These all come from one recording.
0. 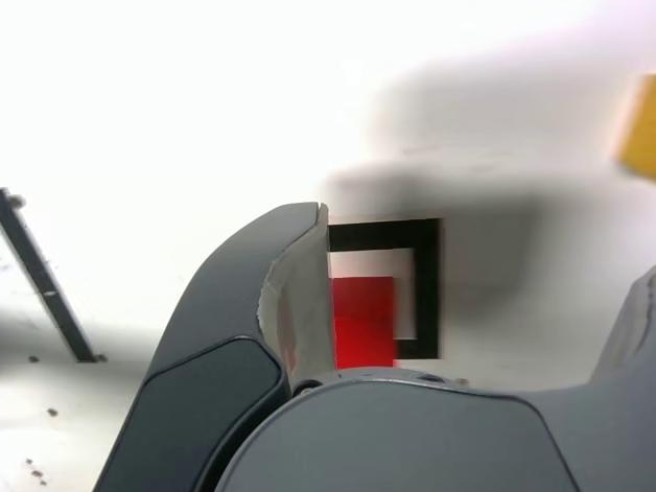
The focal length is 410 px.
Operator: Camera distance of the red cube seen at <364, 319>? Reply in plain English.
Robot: I'd estimate 223 millimeters.
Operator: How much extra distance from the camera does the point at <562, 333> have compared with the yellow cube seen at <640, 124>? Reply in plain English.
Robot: Roughly 63 millimeters farther from the camera.
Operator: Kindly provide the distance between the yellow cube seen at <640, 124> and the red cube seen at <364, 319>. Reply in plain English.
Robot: Close to 164 millimeters.
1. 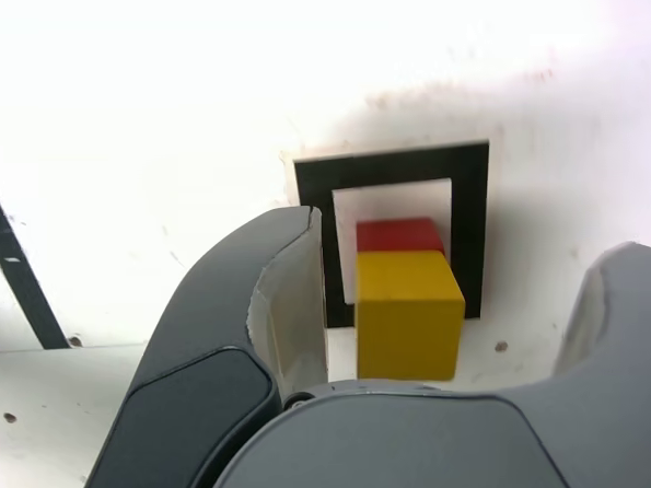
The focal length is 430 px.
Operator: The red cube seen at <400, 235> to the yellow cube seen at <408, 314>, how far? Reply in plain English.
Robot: Roughly 58 millimeters.
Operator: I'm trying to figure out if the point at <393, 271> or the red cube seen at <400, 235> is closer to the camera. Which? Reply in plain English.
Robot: I'd say the point at <393, 271>.
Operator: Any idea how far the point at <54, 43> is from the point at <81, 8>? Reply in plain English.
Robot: Somewhere around 22 millimeters.
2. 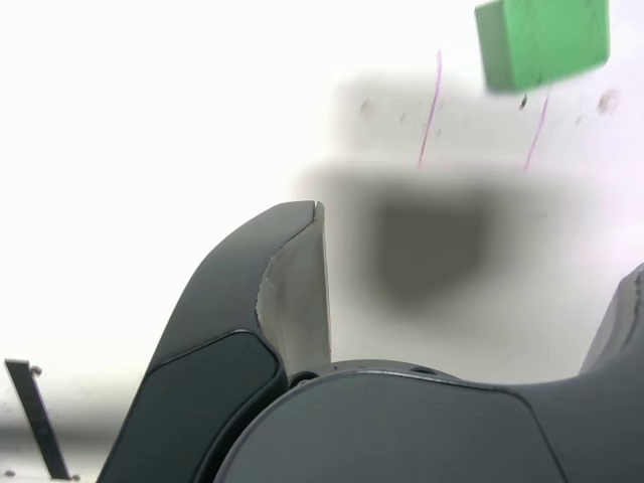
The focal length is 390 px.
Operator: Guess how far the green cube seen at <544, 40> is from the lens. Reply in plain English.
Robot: 168 millimeters, roughly.
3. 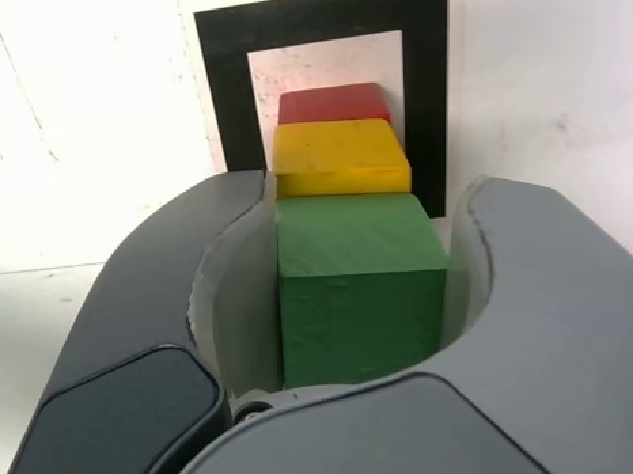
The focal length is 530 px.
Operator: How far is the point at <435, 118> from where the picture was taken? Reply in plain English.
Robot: Its depth is about 229 millimeters.
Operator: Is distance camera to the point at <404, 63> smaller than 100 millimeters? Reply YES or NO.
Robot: NO.
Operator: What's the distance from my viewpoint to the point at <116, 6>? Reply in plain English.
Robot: Estimated at 197 millimeters.
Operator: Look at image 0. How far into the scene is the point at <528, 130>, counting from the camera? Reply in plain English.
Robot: 201 millimeters.
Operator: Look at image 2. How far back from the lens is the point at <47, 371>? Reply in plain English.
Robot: I'd estimate 318 millimeters.
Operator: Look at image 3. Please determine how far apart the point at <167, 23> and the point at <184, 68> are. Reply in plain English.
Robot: Just about 18 millimeters.
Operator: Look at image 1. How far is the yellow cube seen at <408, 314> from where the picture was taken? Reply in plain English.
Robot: 165 millimeters from the camera.
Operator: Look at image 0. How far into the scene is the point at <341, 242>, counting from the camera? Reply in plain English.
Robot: It's about 244 millimeters away.
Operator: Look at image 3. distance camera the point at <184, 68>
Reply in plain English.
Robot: The camera is 211 millimeters from the point at <184, 68>.
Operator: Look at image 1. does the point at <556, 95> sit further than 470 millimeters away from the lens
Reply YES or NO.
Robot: NO.
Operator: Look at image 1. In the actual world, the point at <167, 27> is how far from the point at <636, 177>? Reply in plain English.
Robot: I'd say 238 millimeters.
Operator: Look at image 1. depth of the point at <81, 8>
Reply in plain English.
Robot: Its depth is about 193 millimeters.
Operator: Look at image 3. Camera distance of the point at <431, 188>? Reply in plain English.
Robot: Looks like 247 millimeters.
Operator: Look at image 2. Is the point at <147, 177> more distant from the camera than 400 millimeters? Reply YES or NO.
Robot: NO.
